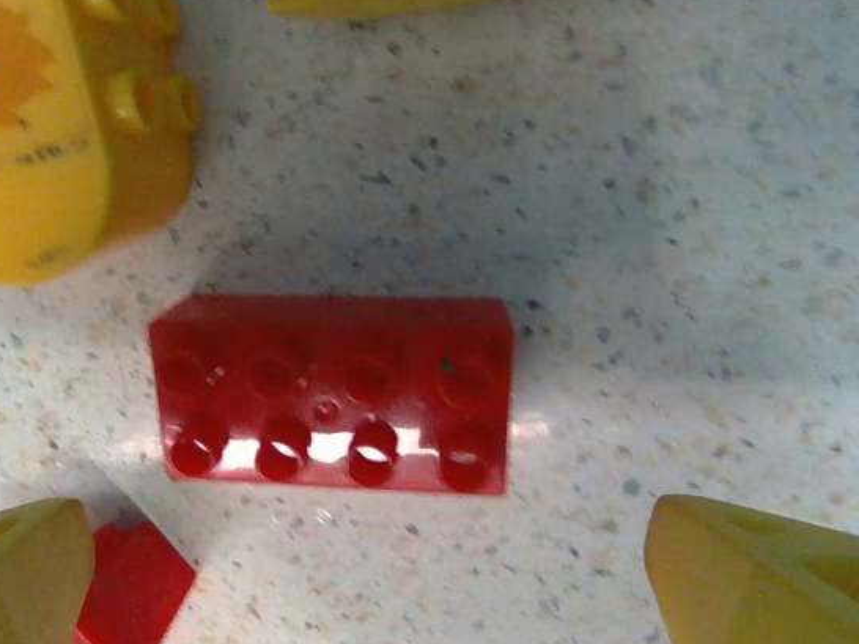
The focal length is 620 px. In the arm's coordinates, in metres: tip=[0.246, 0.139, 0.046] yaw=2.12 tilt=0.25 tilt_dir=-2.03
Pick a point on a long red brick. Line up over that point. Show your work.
Long red brick: at (332, 394)
Where the gripper would land: (378, 476)
Error right in the picture ≈ -0.008 m
Error up in the picture ≈ 0.016 m
Picture right, in the arm's axes = (cos(yaw), sin(yaw)) = (cos(2.12), sin(2.12)) = (-0.522, 0.853)
Picture up, in the arm's axes = (-sin(yaw), cos(yaw)) = (-0.853, -0.522)
Move = error right × picture right + error up × picture up = -0.008 × (-0.522, 0.853) + 0.016 × (-0.853, -0.522) = (-0.009, -0.015) m
Target = tip + move = (0.246, 0.139) + (-0.009, -0.015) = (0.237, 0.124) m
Length of the move = √((-0.009)² + (-0.015)²) = 0.017 m
Lined up before moving (within 0.02 m)? 0.017 < 0.02, so yes
